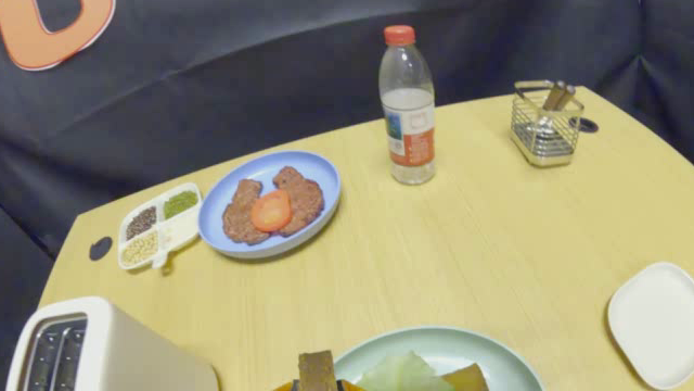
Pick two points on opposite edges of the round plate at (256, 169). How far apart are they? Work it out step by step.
Real span ≈ 21.0 cm
Edges: (200, 228), (340, 181)
Span in the image = √((340 − 200)² + (228 − 181)²) = 148 px
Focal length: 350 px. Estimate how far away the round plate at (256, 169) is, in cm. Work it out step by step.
Depth = focal length × real span / span in the image = 350 × 21.0 / 148 = 49.7 cm
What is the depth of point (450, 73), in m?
0.654
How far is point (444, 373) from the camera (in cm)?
25.6
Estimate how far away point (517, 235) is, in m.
0.359
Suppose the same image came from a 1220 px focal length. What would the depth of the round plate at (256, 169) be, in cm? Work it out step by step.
Depth = focal length × real span / span in the image = 1220 × 21.0 / 148 = 173.1 cm
